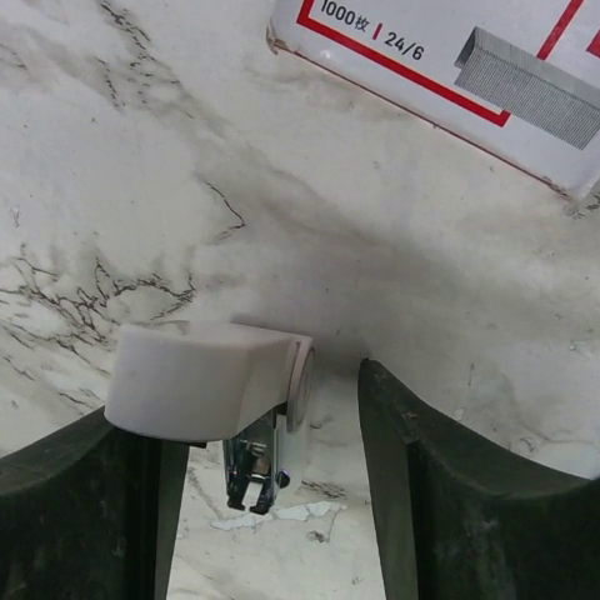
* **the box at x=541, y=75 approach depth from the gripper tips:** 0.009 m.
